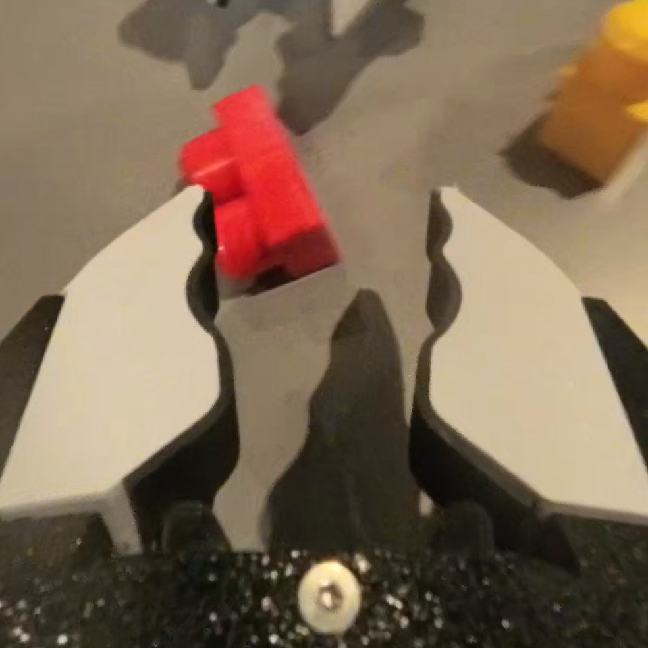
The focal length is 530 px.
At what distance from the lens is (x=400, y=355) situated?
7.07 inches

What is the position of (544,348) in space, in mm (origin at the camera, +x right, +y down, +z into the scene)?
(34, 3, 84)

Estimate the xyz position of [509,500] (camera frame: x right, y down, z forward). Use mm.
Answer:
(23, 20, 69)

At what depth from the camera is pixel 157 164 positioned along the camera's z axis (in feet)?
0.693

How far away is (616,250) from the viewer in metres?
0.183

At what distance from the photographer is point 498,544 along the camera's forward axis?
7.4 centimetres

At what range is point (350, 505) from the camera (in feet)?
0.552

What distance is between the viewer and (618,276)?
0.180 m

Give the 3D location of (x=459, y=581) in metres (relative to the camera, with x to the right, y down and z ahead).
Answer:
(0.013, 0.024, 0.056)

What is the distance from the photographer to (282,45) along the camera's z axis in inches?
8.86

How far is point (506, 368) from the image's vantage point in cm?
8.1

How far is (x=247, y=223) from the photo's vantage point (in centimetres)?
16.8
